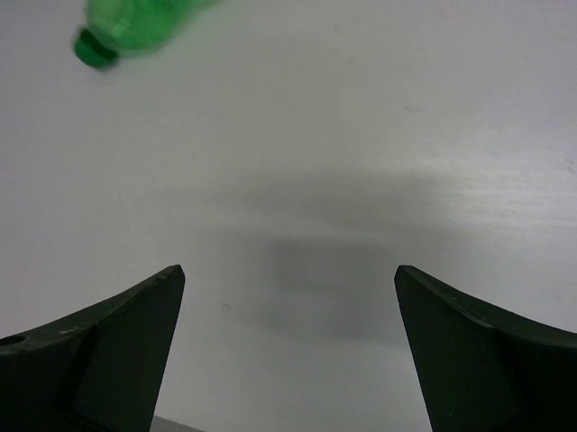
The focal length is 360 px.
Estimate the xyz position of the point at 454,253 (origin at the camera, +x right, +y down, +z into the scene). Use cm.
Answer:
(10.6, 2.3, 23.1)

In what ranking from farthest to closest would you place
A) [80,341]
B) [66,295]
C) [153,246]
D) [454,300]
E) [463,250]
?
[66,295] → [153,246] → [463,250] → [454,300] → [80,341]

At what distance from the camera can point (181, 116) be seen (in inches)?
11.88

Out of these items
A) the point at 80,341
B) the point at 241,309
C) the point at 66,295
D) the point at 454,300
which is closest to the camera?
the point at 80,341

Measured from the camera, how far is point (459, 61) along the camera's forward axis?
225 mm

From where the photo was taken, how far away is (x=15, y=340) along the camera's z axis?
0.076m

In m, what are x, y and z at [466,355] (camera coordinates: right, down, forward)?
(0.044, 0.035, 0.089)

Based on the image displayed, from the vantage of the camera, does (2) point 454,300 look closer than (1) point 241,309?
Yes

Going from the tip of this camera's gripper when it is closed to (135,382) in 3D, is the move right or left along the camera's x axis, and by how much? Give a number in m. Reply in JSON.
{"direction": "left", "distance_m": 0.045}

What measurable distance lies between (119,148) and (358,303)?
25.5cm

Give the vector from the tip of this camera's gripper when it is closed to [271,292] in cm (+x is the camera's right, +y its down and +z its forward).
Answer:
(-1.5, 3.5, 13.0)

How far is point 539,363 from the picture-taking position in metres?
0.062

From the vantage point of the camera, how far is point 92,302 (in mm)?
350

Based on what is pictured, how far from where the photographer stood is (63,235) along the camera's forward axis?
360 mm

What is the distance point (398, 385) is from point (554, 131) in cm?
19.2

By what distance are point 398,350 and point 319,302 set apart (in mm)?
64

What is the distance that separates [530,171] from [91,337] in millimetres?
240

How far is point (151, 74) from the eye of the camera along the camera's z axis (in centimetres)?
31.1

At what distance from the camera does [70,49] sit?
34.5cm

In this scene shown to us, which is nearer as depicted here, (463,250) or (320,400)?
(463,250)

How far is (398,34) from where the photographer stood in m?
0.238

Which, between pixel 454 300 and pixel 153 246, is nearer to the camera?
pixel 454 300

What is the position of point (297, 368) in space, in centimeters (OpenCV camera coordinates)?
(0.4, 11.7, 27.4)

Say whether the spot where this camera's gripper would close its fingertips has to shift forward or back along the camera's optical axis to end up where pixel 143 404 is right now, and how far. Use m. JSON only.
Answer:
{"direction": "back", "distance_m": 0.038}

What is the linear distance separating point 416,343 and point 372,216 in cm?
13.2

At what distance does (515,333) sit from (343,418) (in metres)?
0.226

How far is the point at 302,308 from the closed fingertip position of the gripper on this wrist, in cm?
13.0
